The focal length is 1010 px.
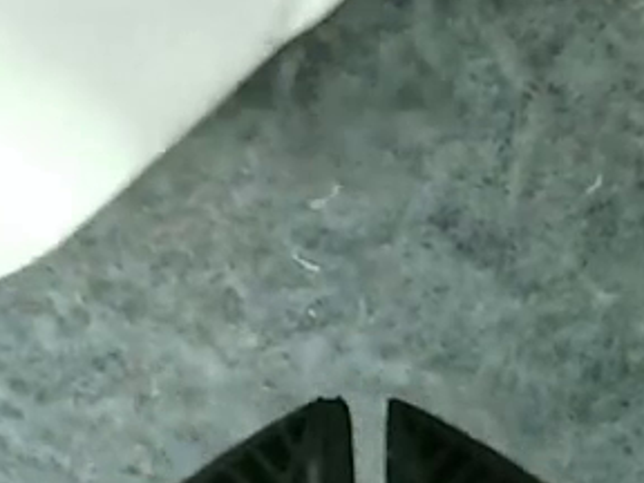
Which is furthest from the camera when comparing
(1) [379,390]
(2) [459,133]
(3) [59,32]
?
(1) [379,390]

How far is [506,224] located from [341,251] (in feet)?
0.085

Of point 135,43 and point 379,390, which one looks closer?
point 135,43

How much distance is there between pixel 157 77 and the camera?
0.414 feet

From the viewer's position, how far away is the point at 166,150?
5.72 inches

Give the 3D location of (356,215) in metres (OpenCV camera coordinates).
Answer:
(0.005, -0.004, 0.152)

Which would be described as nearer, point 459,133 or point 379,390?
point 459,133

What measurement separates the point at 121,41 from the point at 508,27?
2.01 inches

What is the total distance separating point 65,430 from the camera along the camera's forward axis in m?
0.174

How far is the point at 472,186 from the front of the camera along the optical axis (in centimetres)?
15.0

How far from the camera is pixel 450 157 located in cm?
14.7

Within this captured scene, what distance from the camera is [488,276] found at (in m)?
0.159

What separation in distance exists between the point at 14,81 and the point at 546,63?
70 mm

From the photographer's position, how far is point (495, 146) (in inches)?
5.77

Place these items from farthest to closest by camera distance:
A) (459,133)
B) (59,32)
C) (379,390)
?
(379,390)
(459,133)
(59,32)

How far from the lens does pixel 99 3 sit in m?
0.121

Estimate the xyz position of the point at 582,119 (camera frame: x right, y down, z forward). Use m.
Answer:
(0.038, -0.018, 0.145)

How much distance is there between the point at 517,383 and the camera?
0.172m

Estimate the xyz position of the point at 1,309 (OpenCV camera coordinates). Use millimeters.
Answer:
(-49, 10, 160)

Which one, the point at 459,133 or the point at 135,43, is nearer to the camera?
the point at 135,43

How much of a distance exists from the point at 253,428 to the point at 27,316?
42mm

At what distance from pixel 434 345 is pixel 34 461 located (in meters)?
0.072

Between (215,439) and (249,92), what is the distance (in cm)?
6.6
